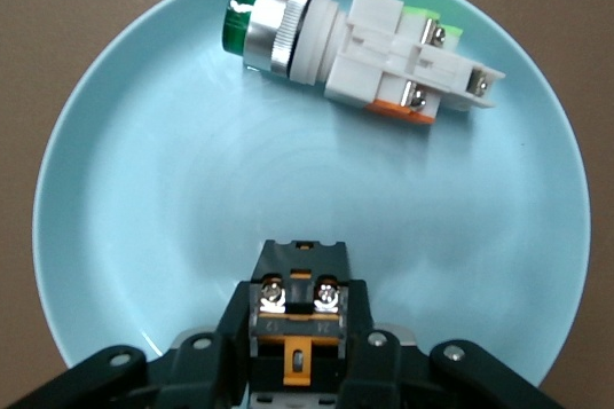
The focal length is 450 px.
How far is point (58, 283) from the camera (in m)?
0.149
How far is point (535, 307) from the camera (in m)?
0.162
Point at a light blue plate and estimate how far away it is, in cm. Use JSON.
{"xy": [166, 191], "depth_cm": 16.0}
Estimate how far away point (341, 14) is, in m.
0.134
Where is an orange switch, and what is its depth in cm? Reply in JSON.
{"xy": [299, 300], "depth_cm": 12.8}
